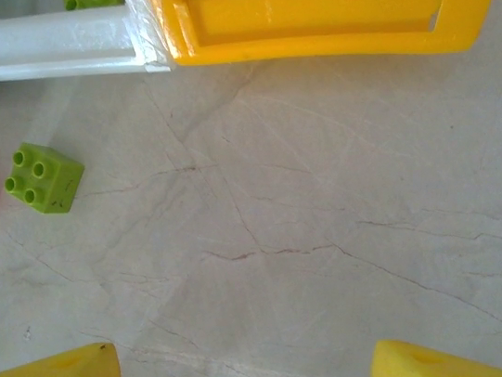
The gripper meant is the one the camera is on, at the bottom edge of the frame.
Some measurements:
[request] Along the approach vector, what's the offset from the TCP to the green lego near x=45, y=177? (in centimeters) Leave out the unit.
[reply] 12.0
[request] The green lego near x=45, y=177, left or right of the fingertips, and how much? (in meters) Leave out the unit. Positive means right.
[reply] -0.107
